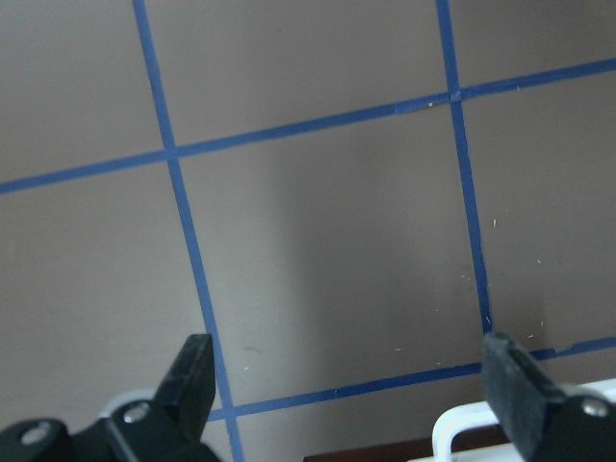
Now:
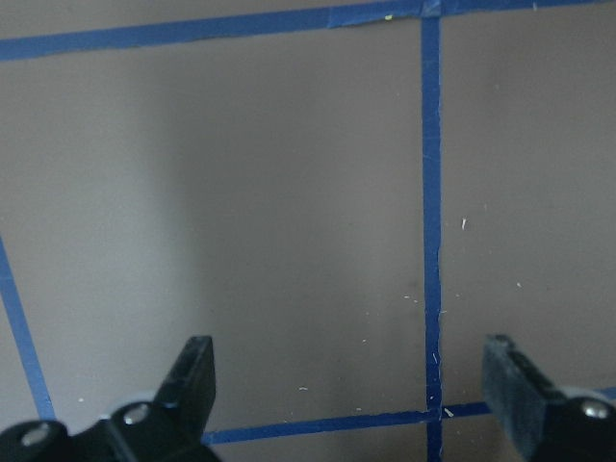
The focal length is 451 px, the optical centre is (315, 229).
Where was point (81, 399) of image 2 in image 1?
[246, 368]
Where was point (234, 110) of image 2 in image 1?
[343, 165]
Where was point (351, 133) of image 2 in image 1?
[415, 172]
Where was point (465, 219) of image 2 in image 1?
[495, 220]
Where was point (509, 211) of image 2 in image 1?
[523, 212]
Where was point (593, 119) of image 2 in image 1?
[567, 149]
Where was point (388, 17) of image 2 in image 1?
[430, 104]
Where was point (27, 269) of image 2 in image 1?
[216, 277]
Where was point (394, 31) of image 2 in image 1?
[434, 111]
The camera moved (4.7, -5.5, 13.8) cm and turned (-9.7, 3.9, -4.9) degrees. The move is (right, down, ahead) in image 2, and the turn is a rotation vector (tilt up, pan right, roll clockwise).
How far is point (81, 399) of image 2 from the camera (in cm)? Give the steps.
Match in image 1: (246, 368)
Lens distortion: small
Without the rotation = (246, 368) rotated by (9.7, -3.9, 4.9) degrees = (209, 282)
Disparity in x = 209 - 81 = 128 px
Pixels from centre = 209 - 315 = -106 px
Depth = (focal length * move right - pixels from centre * move ahead) / disparity = (451 * 4.7 - (-106) * 13.8) / 128 = (2119.7 - (-1462.8)) / 128 = 3582.5 / 128 = 28.0 cm
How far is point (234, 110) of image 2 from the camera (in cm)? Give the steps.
Match in image 1: (343, 165)
Lens distortion: small
Without the rotation = (343, 165) rotated by (9.7, -3.9, 4.9) degrees = (322, 86)
Disparity in x = 322 - 234 = 88 px
Pixels from centre = 322 - 315 = 7 px
Depth = (focal length * move right - pixels from centre * move ahead) / disparity = (451 * 4.7 - 7 * 13.8) / 88 = (2119.7 - 96.6) / 88 = 2023.1 / 88 = 23.0 cm
